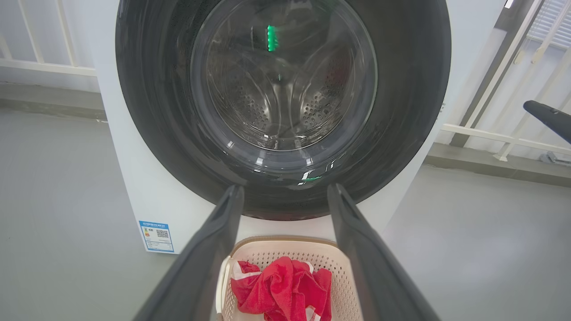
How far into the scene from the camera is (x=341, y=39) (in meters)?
0.31

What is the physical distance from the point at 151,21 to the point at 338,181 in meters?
0.36

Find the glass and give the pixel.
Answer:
(281, 89)

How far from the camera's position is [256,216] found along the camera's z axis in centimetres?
42.0

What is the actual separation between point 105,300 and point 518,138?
2.11 metres

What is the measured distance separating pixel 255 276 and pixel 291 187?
19.9 cm

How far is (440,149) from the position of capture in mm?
1351

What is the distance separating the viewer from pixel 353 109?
1.195ft

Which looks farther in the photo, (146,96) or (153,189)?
(153,189)

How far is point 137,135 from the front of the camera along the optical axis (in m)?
0.36

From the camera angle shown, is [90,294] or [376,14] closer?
[376,14]

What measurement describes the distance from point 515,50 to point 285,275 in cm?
162.4

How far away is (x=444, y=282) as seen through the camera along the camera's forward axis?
58.9cm

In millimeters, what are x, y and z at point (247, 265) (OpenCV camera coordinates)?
(-82, 236, 466)

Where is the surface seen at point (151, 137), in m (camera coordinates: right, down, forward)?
(-0.210, -0.028, 0.338)

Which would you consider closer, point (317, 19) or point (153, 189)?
point (317, 19)

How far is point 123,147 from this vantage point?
0.38 metres

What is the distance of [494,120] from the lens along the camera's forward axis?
1326mm
